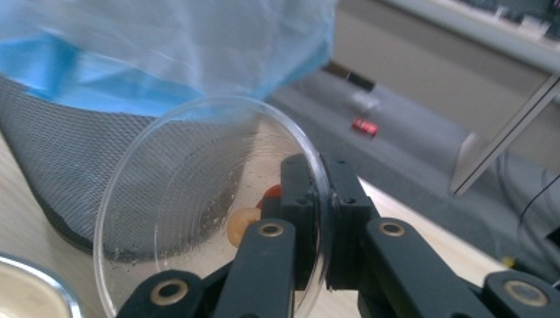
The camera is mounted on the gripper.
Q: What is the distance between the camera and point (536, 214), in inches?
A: Somewhere near 59.8 in.
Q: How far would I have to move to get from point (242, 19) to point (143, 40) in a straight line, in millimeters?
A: It's about 44 mm.
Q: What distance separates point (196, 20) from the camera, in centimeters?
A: It's 13.4 cm away.
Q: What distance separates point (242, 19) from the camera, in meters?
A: 0.140 m.
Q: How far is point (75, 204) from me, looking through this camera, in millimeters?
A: It's 228 mm away.
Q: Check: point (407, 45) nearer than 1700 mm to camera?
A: yes
